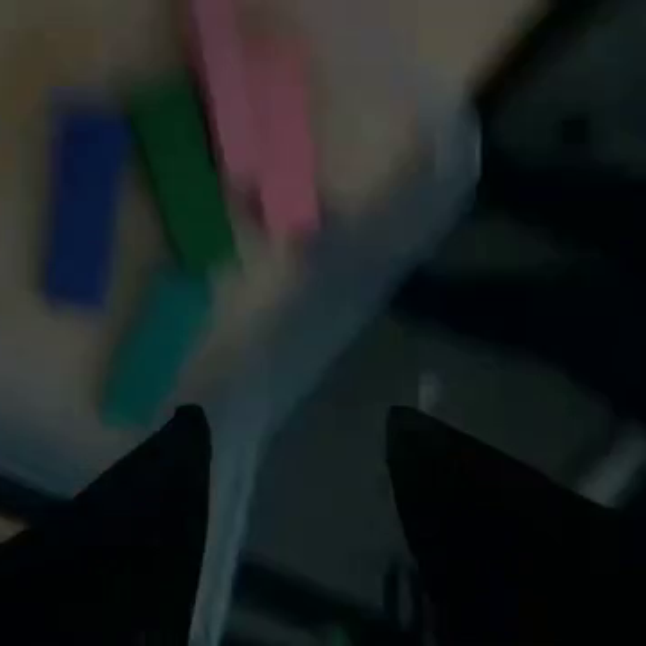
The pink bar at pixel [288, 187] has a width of 2.0 cm.
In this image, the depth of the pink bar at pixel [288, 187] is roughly 22.6 cm.
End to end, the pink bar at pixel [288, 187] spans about 7.5 cm.
